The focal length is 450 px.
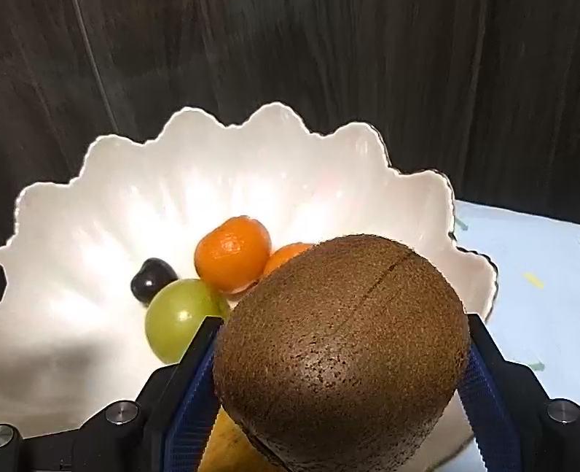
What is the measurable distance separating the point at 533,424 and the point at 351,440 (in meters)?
0.033

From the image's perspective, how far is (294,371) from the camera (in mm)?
81

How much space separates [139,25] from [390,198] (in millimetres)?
277

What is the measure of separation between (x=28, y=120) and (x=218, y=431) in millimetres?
357

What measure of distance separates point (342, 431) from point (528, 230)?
0.847 feet

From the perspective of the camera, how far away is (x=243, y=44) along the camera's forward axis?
1.326 ft

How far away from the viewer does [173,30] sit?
0.371 m

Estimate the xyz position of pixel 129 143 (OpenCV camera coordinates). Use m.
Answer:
(-0.110, -0.061, 0.287)

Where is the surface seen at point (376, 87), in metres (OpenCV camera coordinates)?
(0.097, -0.170, 0.489)

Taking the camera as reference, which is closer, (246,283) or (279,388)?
(279,388)

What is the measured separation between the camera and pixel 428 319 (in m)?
0.086

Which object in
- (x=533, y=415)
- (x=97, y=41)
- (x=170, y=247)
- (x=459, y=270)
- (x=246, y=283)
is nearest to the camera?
(x=533, y=415)

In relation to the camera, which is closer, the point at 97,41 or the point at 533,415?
the point at 533,415

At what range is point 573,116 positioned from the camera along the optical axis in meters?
0.386

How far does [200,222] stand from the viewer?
299 millimetres

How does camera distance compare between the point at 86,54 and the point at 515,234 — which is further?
the point at 86,54

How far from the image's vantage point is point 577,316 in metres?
0.230

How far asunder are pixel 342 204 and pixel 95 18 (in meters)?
0.275

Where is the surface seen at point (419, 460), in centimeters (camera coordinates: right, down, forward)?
(4.7, 8.6, 15.1)

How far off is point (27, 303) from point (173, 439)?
219 millimetres

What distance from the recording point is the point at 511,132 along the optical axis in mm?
498

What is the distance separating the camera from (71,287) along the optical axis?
0.266 meters

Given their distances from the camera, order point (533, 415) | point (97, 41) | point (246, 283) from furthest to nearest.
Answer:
point (97, 41)
point (246, 283)
point (533, 415)
